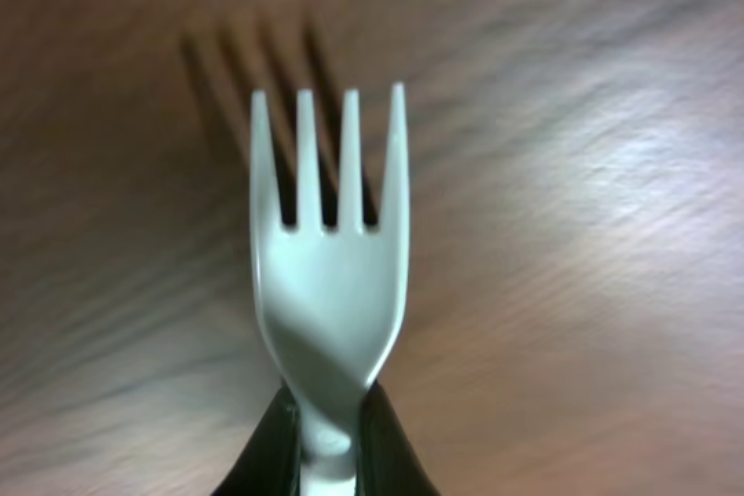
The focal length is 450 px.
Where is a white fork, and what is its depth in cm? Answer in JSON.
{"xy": [329, 273], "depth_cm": 7.3}
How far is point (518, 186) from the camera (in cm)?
7.0
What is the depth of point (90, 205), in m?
0.071
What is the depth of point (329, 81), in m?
0.061
